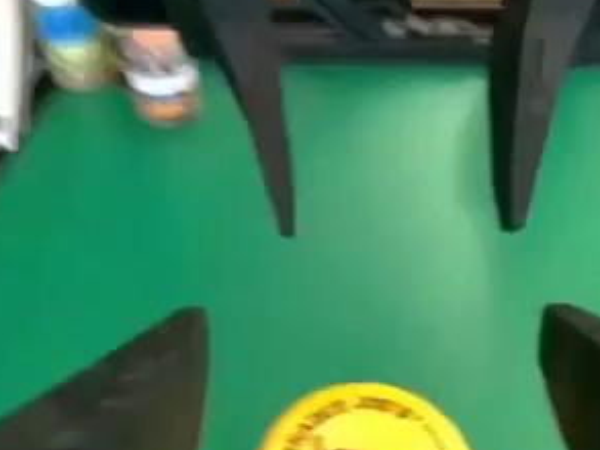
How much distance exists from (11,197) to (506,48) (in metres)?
0.296

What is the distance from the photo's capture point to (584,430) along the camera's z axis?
92mm

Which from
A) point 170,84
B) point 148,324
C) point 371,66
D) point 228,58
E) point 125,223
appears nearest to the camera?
point 228,58

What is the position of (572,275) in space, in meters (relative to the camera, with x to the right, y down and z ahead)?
(0.131, 0.024, 0.318)

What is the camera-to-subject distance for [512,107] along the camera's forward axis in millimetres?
182

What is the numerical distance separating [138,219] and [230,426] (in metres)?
0.138

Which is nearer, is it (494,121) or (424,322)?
(494,121)

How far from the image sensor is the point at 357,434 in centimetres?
14.9

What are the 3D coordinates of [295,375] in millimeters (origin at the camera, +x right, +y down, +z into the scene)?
(-2, 65, 288)

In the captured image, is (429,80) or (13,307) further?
(429,80)

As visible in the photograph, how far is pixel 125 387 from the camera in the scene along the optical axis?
76 mm

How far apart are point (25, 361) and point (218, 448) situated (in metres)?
0.102

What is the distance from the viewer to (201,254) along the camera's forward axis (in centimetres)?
34.2

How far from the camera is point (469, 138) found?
1.307 ft

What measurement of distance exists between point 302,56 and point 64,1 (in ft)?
0.526

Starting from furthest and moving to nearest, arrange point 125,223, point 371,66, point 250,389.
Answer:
1. point 371,66
2. point 125,223
3. point 250,389

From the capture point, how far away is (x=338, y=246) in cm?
34.0

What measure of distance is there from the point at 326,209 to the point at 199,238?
0.069m

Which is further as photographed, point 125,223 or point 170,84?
point 170,84

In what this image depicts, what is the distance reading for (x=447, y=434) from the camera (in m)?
0.149

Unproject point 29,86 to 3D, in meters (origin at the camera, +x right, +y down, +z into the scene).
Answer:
(-0.182, -0.093, 0.451)

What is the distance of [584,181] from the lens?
36.5 cm

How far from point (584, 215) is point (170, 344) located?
1.005ft
